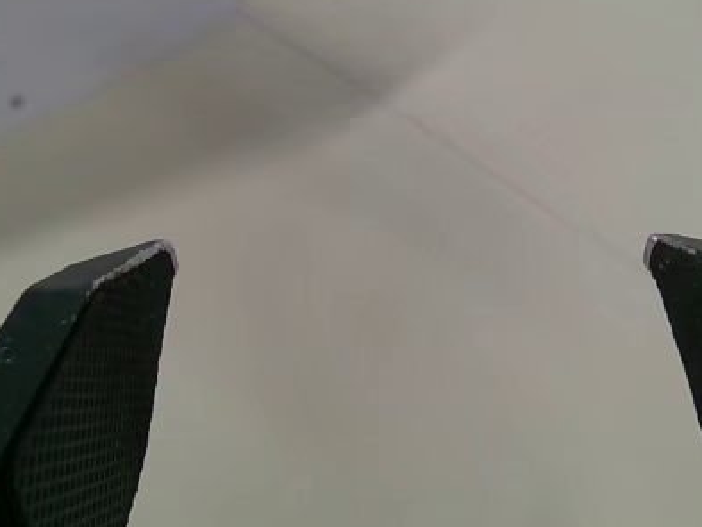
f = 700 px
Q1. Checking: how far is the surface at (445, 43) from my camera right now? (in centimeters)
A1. 33.0cm

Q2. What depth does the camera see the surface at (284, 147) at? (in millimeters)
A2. 276mm

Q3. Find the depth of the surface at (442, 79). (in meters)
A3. 0.315m

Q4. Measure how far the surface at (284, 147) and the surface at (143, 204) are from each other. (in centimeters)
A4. 6.1cm

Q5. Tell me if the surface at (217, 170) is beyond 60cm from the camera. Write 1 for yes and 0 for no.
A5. 0

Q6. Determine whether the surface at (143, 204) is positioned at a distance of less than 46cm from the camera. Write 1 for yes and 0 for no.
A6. 1

